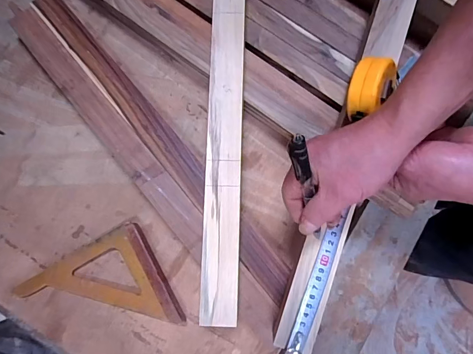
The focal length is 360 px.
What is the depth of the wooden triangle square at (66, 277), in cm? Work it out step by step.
Edge pixels: (13, 289), (185, 319)
Physical size ≈ 22.0 cm
Apparent size = √((185 − 13)² + (319 − 289)²) = 175 px
Depth = focal length × physical size / apparent size = 360 × 22.0 / 175 = 45.3 cm
